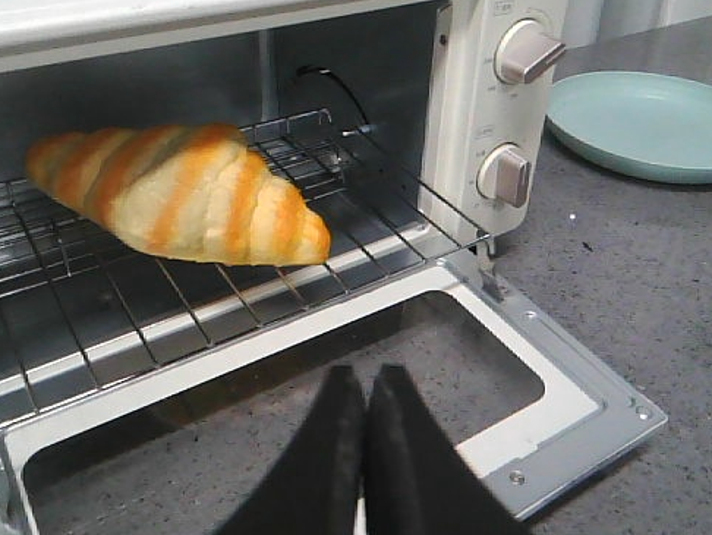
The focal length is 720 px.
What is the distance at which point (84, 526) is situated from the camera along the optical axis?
33.1 centimetres

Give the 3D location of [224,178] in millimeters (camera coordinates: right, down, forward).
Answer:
(-61, -42, 336)

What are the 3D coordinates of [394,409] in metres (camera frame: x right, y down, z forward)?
(0.005, 0.018, 0.096)

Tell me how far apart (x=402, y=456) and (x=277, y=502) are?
0.016 meters

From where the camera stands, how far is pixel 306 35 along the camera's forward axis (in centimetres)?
48.0

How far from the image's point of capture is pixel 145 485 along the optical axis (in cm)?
34.7

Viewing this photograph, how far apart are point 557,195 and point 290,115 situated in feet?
0.706

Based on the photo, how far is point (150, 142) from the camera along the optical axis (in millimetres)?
346

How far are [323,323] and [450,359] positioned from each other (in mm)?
79

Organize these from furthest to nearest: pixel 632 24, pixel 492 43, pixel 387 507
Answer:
1. pixel 632 24
2. pixel 492 43
3. pixel 387 507

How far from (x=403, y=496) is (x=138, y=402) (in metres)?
0.285

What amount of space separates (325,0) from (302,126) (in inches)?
8.64

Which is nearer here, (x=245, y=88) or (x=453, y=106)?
(x=453, y=106)

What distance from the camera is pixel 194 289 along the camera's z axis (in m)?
0.406

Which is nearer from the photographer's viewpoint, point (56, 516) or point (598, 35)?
point (56, 516)

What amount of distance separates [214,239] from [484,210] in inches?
6.91

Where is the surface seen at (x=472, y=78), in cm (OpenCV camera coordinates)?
(6.2, -10.0, 37.6)

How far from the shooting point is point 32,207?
1.505 feet

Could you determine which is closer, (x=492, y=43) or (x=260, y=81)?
(x=492, y=43)

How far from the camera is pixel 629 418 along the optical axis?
1.100ft

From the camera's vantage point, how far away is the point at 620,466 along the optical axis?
0.357 meters

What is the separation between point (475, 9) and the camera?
0.353 m

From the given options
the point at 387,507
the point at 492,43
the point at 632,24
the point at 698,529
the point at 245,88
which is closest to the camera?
the point at 387,507
